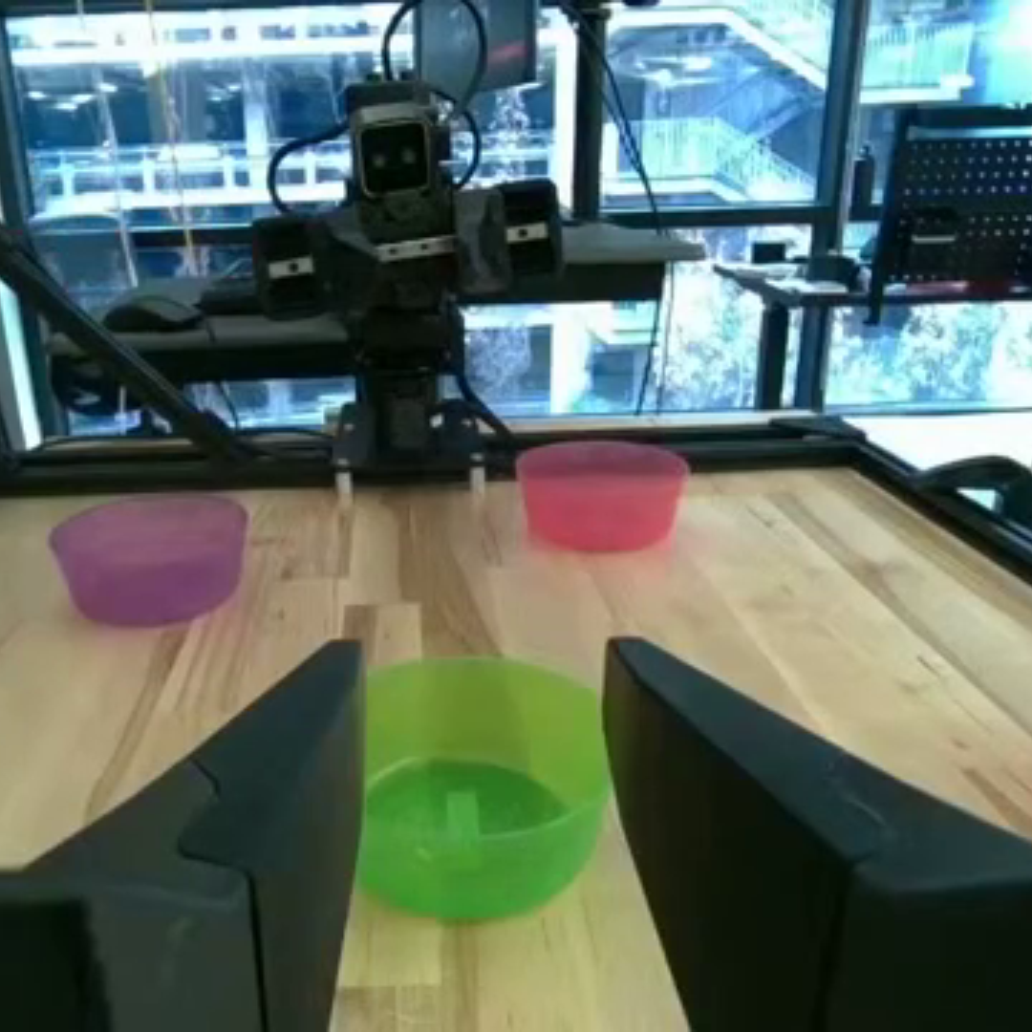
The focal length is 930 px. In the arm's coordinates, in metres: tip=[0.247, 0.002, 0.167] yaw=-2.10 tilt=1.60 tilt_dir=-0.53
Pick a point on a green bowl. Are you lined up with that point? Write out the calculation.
Green bowl: at (465, 775)
Spot straight below the gripper: below the picture
Error right in the picture ≈ 0.010 m
Error up in the picture ≈ 0.237 m
Picture right, in the arm's axes = (cos(yaw), sin(yaw)) = (cos(-2.10), sin(-2.10)) = (-0.505, -0.863)
Picture up, in the arm's axes = (-sin(yaw), cos(yaw)) = (0.863, -0.505)
Move = error right * picture right + error up * picture up = 0.010 * (-0.505, -0.863) + 0.237 * (0.863, -0.505) = (0.199, -0.128) m
Target = tip + move = (0.247, 0.002) + (0.199, -0.128) = (0.446, -0.126) m
Length of the move = sqrt(0.199^2 + (-0.128)^2) = 0.237 m
Lined up (within 0.02 m)? 0.237 >= 0.02, so no
